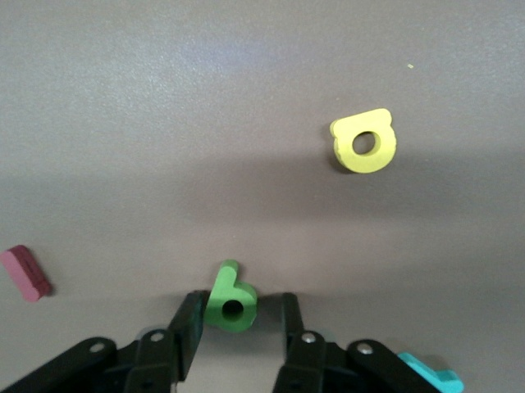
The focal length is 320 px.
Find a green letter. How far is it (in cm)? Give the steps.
Position in the image: (230, 298)
Opposite edges: (211, 288), (257, 305)
Apparent size = sqrt((257 - 211)^2 + (305 - 288)^2) = 49 px
True size: about 2.3 cm
Distance = focal length * true size / apparent size = 320 * 2.3 / 49 = 15.0 cm
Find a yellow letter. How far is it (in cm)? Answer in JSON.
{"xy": [365, 141], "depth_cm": 13.9}
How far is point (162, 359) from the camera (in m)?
0.10
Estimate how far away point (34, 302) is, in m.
0.16
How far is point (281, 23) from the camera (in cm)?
13.2
